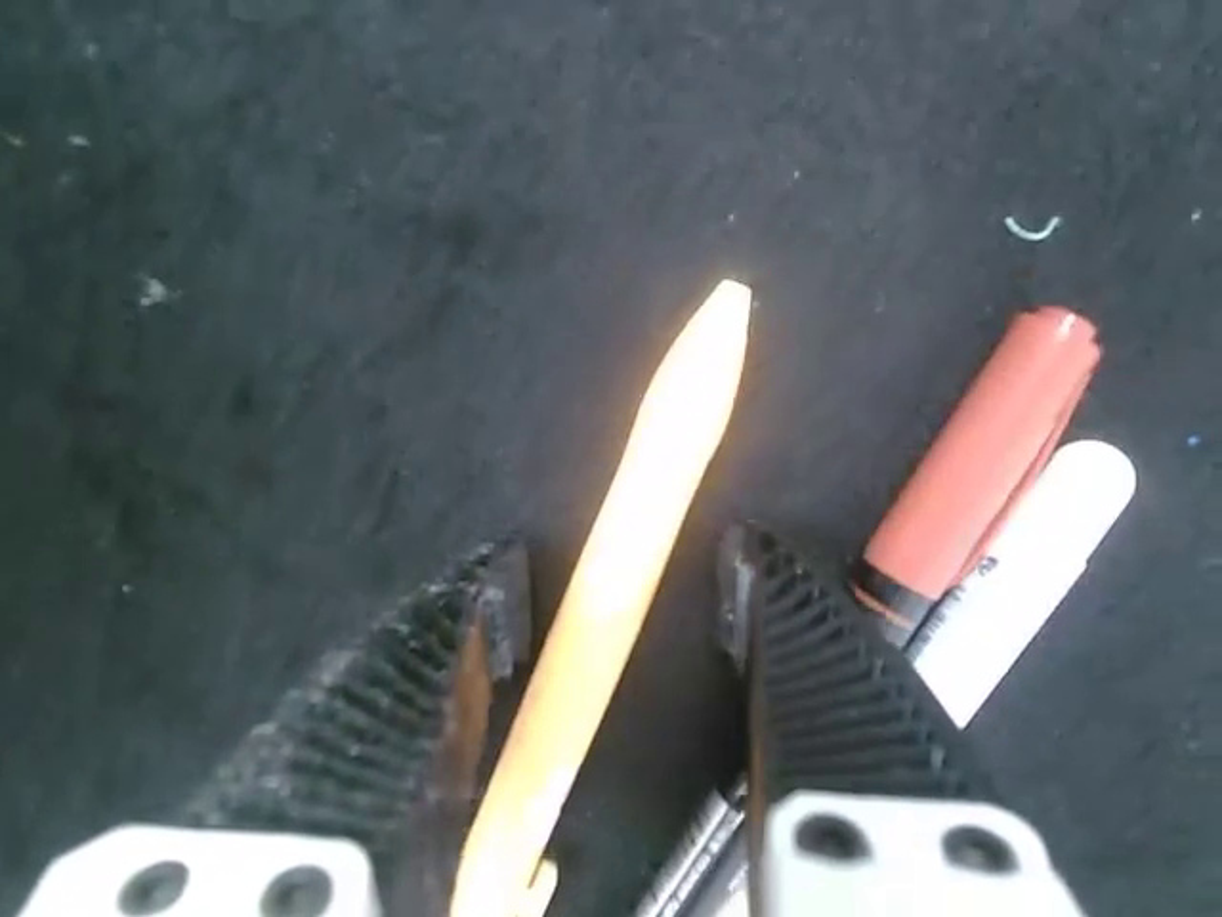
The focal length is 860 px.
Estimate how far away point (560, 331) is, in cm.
11.4
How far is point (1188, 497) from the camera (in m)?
0.13
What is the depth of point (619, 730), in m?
0.13
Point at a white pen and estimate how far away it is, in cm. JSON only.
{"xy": [1032, 554], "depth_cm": 12.1}
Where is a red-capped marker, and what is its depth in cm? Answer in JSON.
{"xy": [974, 469], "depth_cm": 11.7}
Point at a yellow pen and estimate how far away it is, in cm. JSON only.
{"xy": [659, 440], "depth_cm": 11.2}
